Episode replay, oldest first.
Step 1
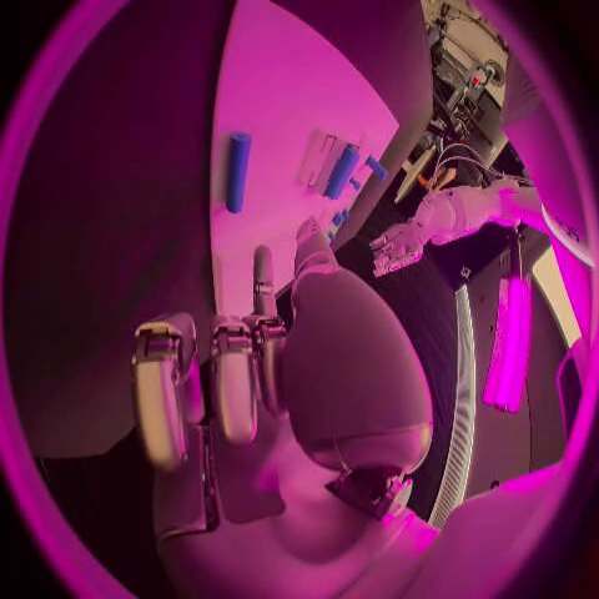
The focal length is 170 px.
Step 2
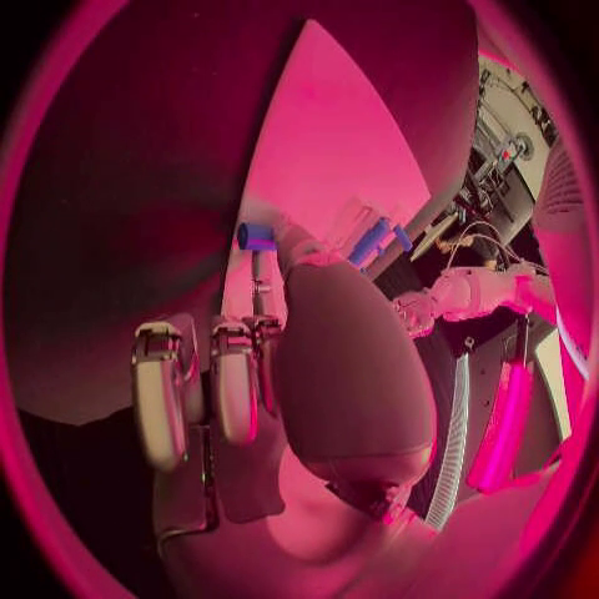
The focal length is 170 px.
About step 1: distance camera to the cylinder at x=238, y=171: 9.8cm
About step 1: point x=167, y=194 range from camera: 8.4cm
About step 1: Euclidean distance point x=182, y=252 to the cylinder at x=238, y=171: 7.7cm
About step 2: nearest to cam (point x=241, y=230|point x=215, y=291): Point x=241, y=230
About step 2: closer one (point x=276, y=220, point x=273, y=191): Point x=273, y=191
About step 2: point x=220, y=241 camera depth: 10.7cm
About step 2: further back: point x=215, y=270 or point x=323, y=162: Point x=215, y=270
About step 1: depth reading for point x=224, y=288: 21.8cm
